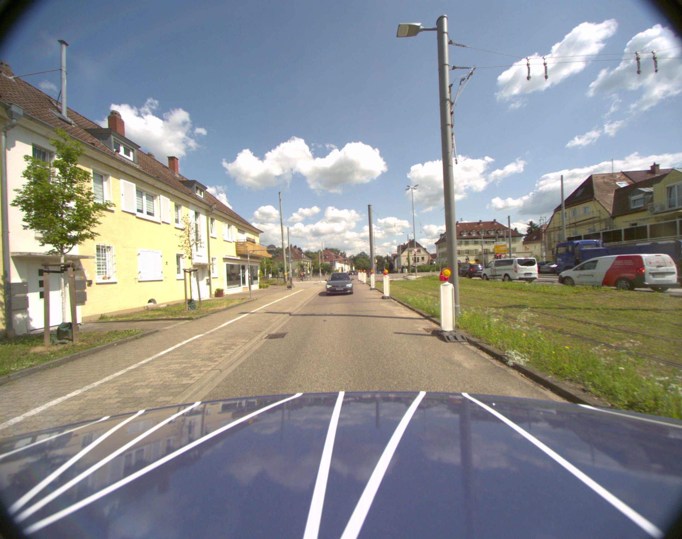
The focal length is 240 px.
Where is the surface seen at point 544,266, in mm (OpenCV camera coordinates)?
(25141, -628, 29761)

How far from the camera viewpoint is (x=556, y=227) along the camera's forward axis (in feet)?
112

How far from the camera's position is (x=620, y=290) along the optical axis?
10.7 meters

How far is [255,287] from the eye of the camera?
2487 cm

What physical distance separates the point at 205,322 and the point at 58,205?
4.87m

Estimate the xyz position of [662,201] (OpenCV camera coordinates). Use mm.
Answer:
(29724, -6520, 22260)

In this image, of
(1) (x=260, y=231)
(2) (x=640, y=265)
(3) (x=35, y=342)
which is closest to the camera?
(3) (x=35, y=342)

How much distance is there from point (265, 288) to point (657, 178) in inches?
1707

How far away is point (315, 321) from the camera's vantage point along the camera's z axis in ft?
27.0

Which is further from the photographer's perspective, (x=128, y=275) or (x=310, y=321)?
(x=128, y=275)

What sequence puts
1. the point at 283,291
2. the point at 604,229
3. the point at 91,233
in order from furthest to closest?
the point at 604,229 > the point at 283,291 > the point at 91,233

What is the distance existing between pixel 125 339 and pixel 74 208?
3360 mm

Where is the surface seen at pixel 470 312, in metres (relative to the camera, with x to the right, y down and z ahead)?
(4.82, 1.53, 9.03)

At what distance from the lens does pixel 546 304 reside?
10.3 m

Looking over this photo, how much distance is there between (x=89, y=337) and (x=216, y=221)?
12.3 metres

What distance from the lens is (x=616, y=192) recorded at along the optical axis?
29191mm

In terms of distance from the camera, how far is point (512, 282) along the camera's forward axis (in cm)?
1888

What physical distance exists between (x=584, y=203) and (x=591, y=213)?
1637 mm

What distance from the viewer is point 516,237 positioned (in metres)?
74.5

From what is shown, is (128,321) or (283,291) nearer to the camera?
(128,321)

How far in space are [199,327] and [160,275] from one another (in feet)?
20.7

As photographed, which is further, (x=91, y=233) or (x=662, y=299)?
(x=662, y=299)

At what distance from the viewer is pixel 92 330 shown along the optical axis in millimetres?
7926
